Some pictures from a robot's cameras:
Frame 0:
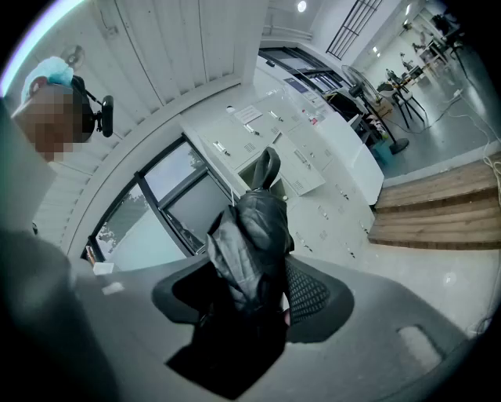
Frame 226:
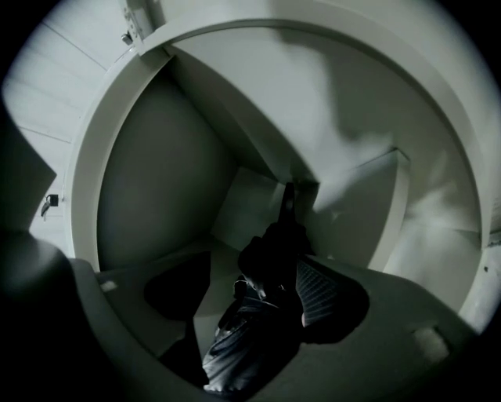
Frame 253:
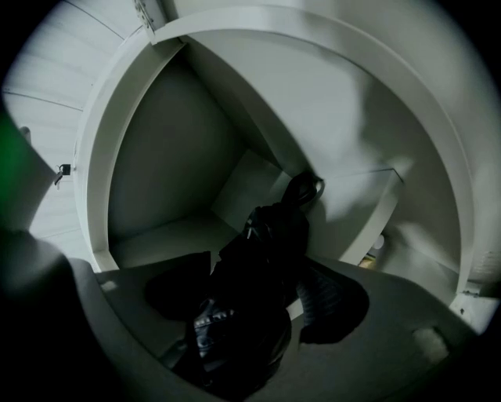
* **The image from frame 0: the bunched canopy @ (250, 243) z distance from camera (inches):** 3
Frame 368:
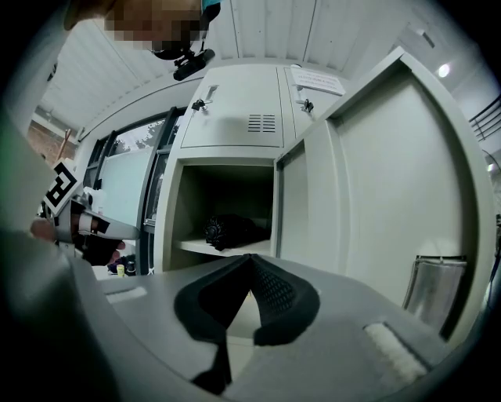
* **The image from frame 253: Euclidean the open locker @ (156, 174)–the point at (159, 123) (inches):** 3
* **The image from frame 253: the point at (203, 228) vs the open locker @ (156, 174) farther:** point at (203, 228)
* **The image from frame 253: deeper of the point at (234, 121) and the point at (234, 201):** point at (234, 201)
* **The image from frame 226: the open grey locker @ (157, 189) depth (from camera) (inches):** 5
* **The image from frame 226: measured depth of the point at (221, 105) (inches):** 4
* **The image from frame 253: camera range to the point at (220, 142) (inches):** 9
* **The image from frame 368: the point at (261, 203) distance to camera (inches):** 23
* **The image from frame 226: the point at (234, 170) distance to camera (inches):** 15
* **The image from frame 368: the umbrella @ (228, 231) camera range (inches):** 10
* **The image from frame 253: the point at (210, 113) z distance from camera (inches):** 6
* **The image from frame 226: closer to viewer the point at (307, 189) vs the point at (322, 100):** point at (322, 100)
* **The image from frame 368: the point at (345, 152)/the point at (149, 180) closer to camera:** point at (345, 152)
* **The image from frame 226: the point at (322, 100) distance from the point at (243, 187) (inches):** 13
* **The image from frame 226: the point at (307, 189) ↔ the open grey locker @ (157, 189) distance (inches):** 12
